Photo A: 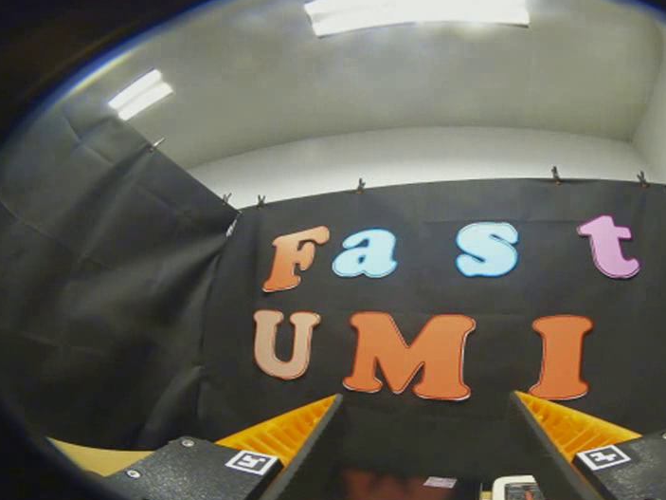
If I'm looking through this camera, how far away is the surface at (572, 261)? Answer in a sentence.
The picture puts the surface at (572, 261) at a depth of 0.839 meters.

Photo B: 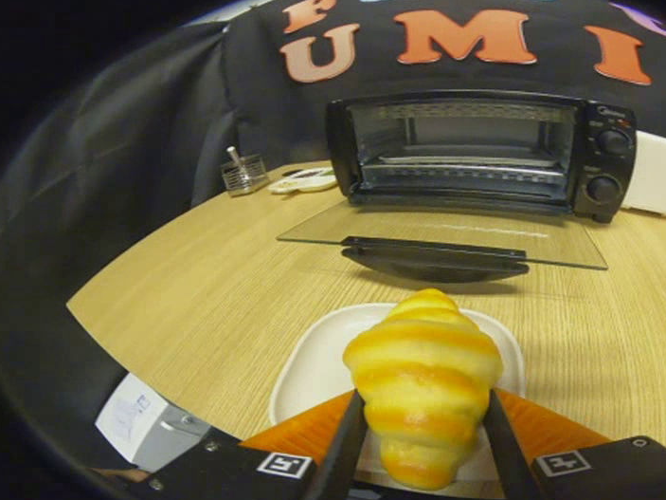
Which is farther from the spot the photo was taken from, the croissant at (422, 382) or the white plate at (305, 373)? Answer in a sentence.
Of the croissant at (422, 382) and the white plate at (305, 373), the one with the larger depth is the white plate.

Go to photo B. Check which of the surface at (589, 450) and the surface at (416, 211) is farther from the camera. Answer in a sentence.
From the camera's viewpoint, the farther of the surface at (589, 450) and the surface at (416, 211) is the surface at (416, 211).

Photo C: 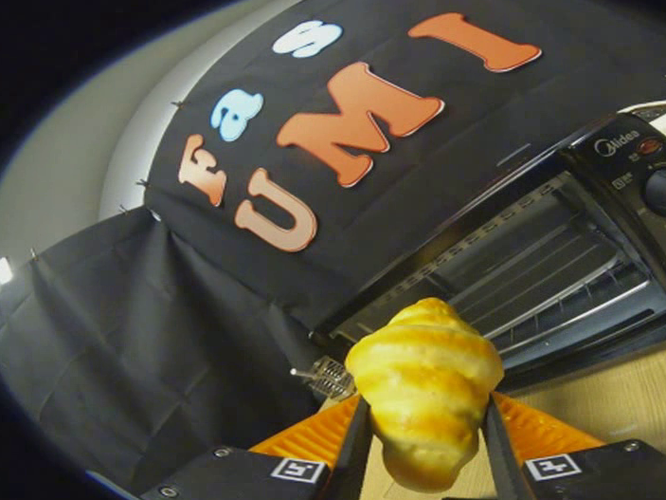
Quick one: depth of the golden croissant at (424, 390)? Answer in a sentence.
The z-distance from the camera to the golden croissant at (424, 390) is 0.106 meters.

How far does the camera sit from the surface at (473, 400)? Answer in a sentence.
In camera coordinates, the surface at (473, 400) has a depth of 0.103 meters.

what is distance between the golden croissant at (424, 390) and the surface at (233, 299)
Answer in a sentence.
The distance separating the golden croissant at (424, 390) and the surface at (233, 299) is roughly 1.720 meters.

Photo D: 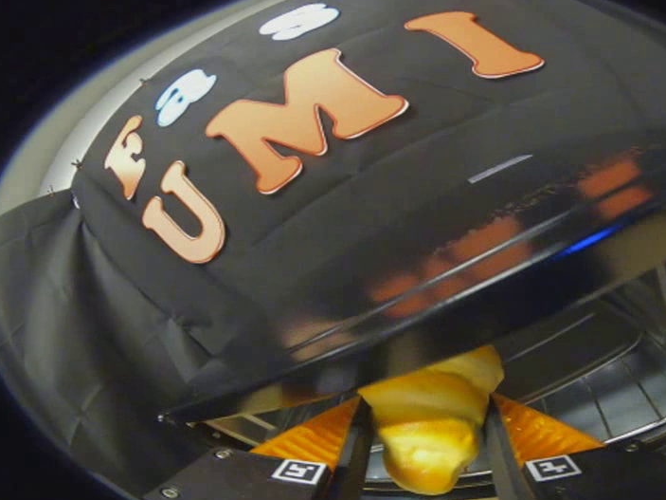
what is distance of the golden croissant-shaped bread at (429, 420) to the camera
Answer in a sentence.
Looking through the camera, the golden croissant-shaped bread at (429, 420) is about 0.092 meters away.

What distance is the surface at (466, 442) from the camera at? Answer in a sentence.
Relative to the camera, the surface at (466, 442) sits at a depth of 0.083 meters.

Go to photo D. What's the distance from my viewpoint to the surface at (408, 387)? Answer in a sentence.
Looking through the camera, the surface at (408, 387) is about 0.101 meters away.

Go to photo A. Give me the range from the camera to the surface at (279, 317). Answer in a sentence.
Measured from the camera, the surface at (279, 317) is 1.374 meters away.

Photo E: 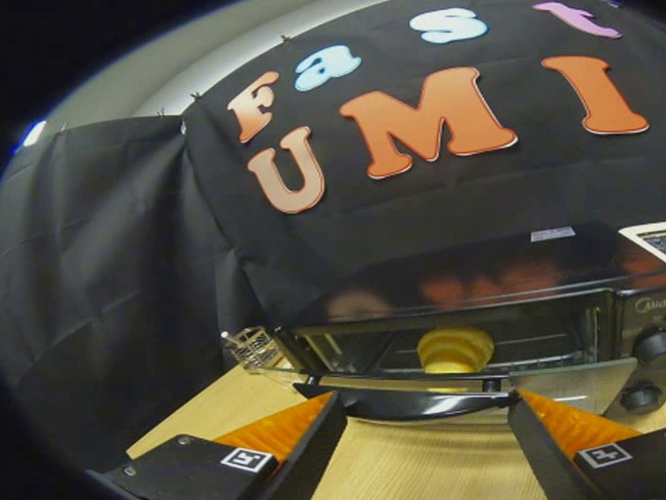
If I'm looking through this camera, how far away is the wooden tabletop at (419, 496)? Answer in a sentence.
The camera sees the wooden tabletop at (419, 496) at a depth of 0.207 meters.

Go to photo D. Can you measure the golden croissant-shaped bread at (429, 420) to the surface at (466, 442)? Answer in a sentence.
A string stretched from the golden croissant-shaped bread at (429, 420) to the surface at (466, 442) would measure 0.017 meters.

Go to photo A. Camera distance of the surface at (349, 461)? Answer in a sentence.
The depth at the surface at (349, 461) is 0.895 meters.

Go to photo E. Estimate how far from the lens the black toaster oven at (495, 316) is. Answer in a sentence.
The depth of the black toaster oven at (495, 316) is 0.194 meters.

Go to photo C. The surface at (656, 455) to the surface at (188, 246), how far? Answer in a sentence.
Between the surface at (656, 455) and the surface at (188, 246), the distance is 1.922 meters.

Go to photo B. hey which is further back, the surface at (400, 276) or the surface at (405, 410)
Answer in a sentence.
Of the pair the surface at (400, 276) and the surface at (405, 410), the one farther out is the surface at (400, 276).

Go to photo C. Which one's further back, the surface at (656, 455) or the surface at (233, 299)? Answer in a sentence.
Of the surface at (656, 455) and the surface at (233, 299), the more distant from the viewpoint is the surface at (233, 299).

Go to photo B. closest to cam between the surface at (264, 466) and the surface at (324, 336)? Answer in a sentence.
In the depth comparison of the surface at (264, 466) and the surface at (324, 336), the closer one is the surface at (264, 466).

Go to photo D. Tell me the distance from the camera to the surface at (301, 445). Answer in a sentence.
Looking through the camera, the surface at (301, 445) is about 0.086 meters away.

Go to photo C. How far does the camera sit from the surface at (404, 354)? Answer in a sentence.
The camera is separated from the surface at (404, 354) by 0.119 meters.

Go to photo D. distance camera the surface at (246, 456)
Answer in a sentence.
Measured from the camera, the surface at (246, 456) is 0.070 meters away.

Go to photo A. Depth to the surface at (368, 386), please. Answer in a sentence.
The depth at the surface at (368, 386) is 1.001 meters.

